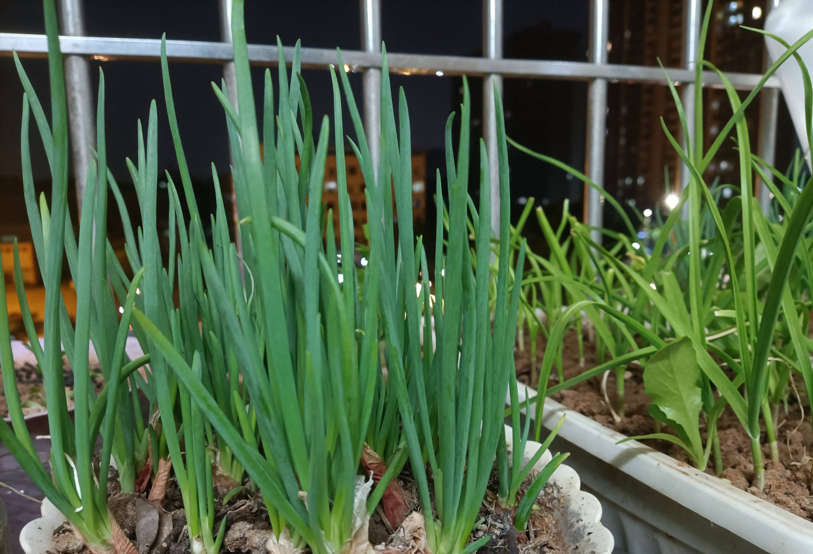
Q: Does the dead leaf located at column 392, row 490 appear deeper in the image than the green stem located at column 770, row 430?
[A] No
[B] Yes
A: A
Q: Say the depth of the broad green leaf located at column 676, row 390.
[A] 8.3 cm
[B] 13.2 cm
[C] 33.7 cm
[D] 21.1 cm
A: C
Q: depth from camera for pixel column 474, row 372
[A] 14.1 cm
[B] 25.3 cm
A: B
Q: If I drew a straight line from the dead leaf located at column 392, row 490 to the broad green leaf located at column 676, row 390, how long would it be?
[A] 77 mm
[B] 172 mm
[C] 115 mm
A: B
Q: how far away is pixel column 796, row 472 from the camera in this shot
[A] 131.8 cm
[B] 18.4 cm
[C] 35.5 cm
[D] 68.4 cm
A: C
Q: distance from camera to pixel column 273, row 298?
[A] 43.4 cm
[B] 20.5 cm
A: B
